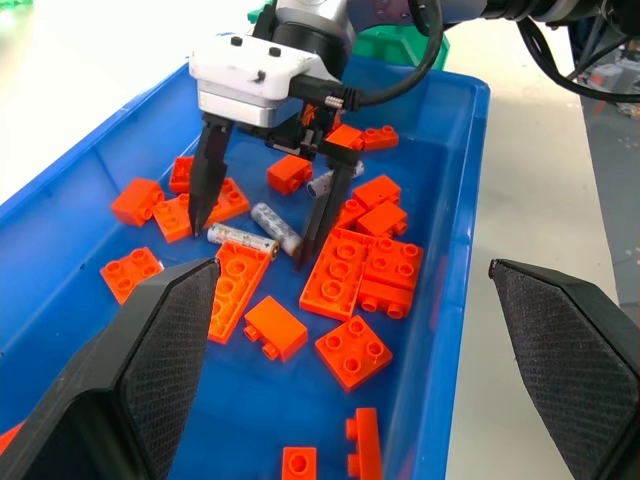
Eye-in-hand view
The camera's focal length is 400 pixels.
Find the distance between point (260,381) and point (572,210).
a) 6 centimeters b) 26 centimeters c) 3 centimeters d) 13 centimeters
b
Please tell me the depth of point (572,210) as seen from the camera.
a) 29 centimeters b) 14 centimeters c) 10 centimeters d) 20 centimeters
a
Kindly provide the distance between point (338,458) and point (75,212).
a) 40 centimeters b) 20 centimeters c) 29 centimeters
b
